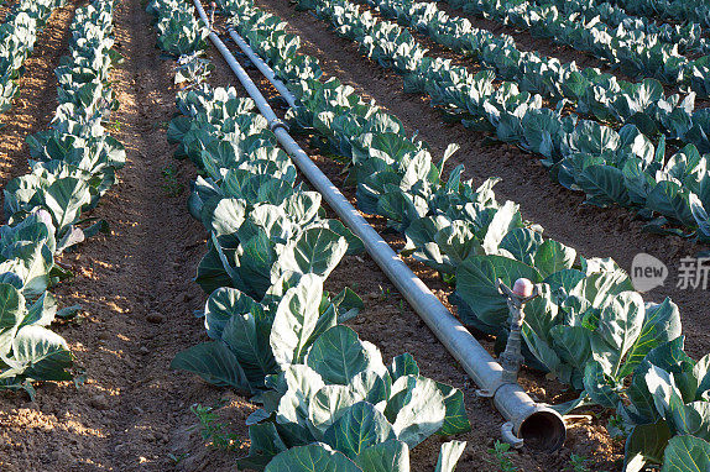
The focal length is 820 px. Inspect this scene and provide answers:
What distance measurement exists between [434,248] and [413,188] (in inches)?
39.2

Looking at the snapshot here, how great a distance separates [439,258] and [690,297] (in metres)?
1.71

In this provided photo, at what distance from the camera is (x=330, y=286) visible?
15.8 feet

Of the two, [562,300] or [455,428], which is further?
[562,300]

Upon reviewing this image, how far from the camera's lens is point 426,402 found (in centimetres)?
280

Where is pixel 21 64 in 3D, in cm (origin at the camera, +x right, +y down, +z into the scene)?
(-421, -216, 1086)

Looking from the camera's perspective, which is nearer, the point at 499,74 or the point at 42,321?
the point at 42,321

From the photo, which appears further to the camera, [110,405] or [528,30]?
[528,30]

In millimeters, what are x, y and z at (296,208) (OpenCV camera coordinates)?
(-332, -157, 4732)

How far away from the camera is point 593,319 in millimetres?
3400

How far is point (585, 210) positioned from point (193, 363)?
146 inches

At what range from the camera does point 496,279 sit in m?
3.81

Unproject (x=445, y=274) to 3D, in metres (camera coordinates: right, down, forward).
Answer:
(0.51, 0.22, 4.61)

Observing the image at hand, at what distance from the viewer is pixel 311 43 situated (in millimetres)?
14170

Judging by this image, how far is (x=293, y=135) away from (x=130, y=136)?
169 centimetres

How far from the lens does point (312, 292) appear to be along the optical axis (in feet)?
11.1

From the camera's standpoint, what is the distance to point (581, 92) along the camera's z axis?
7939mm

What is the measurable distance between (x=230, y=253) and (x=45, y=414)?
1.27 metres

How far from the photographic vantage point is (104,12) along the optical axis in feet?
46.2

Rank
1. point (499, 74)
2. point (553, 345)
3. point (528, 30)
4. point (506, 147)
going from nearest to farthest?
point (553, 345) < point (506, 147) < point (499, 74) < point (528, 30)

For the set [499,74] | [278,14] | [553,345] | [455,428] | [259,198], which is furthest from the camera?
[278,14]

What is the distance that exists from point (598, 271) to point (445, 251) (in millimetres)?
1001

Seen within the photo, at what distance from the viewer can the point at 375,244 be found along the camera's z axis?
503cm
